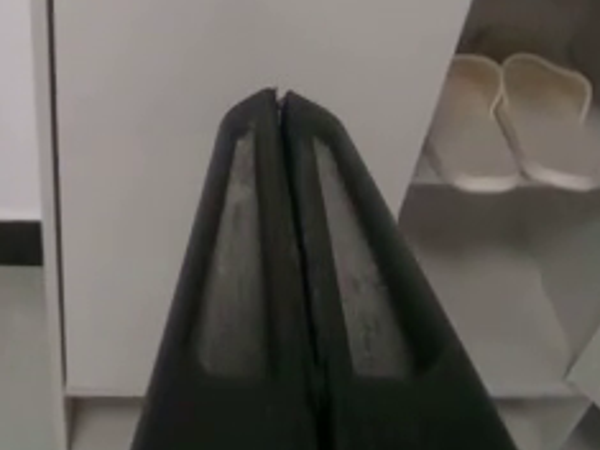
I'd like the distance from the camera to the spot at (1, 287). around 970 millimeters
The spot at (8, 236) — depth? around 961 millimeters
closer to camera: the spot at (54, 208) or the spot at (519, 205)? the spot at (54, 208)
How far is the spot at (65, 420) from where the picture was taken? around 767 millimeters
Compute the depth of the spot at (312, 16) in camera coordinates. around 494 millimeters
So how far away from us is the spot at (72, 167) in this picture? around 541 millimeters
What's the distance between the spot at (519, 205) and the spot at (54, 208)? around 604 millimeters
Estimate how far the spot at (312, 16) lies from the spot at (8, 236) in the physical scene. around 601 millimeters
